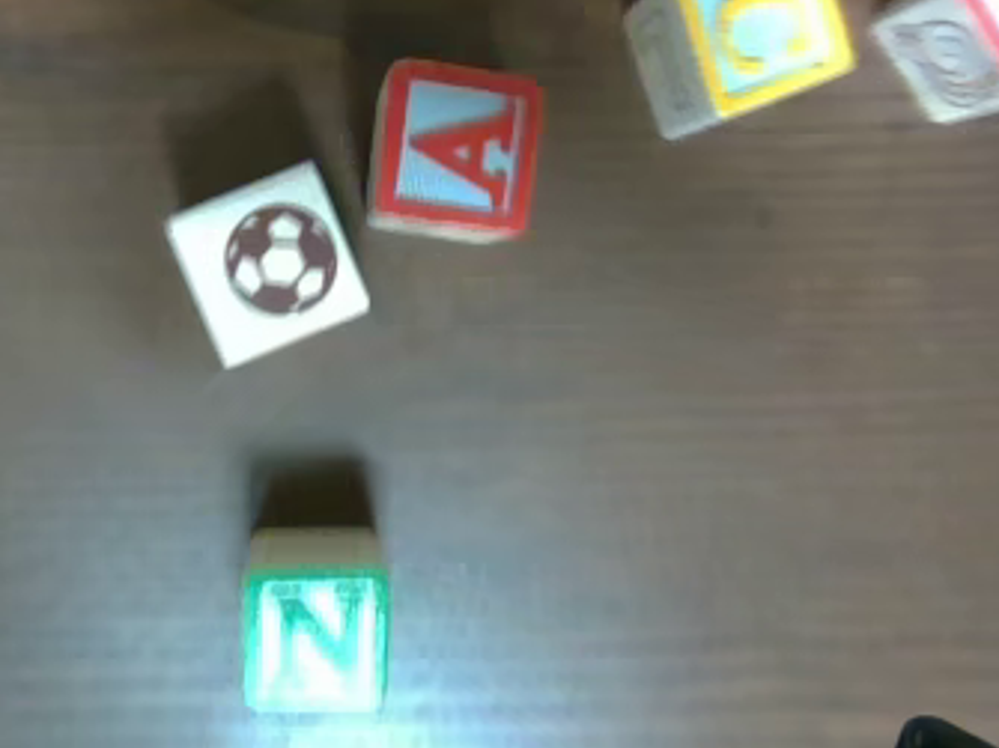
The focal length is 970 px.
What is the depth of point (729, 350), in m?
0.227
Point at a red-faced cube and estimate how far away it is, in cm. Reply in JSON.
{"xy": [463, 117], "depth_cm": 18.4}
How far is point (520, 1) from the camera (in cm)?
21.2
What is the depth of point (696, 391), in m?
0.227
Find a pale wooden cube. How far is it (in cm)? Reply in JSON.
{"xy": [257, 239], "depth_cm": 18.3}
